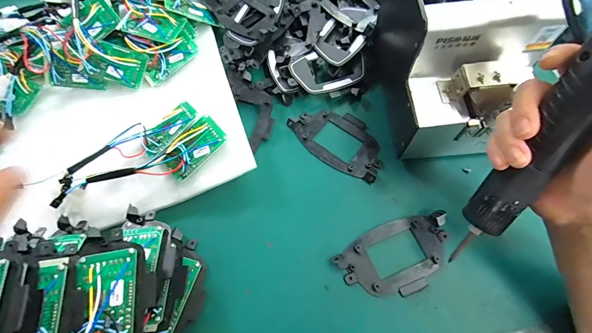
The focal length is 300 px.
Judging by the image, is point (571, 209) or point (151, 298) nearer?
point (571, 209)

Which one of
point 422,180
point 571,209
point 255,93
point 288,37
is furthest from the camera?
point 288,37

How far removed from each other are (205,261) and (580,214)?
0.328 metres

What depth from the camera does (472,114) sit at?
0.942 feet

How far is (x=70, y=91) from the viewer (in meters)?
0.412

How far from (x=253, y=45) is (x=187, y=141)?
0.156 metres

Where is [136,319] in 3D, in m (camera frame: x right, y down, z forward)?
(-0.130, 0.125, 0.246)

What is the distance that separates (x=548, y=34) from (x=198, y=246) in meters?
0.388

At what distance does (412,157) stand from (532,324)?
0.195m

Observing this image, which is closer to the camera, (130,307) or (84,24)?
(130,307)

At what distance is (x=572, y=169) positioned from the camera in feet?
0.692

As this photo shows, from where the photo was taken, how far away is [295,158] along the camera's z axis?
36.3cm

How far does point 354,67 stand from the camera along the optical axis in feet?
1.309

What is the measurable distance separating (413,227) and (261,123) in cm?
21.4

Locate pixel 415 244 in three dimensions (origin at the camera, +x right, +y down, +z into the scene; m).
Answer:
(0.126, 0.082, 0.317)

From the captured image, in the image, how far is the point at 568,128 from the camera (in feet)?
0.664

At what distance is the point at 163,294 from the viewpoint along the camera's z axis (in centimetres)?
28.3

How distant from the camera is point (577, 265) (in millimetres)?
242

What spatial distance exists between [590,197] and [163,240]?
0.352 m

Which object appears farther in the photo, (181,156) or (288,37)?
(288,37)

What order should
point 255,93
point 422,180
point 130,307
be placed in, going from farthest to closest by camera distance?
point 255,93 > point 422,180 > point 130,307

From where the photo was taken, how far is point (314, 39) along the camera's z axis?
39.8 cm

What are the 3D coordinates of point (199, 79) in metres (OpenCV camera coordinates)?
(-0.125, -0.113, 0.390)
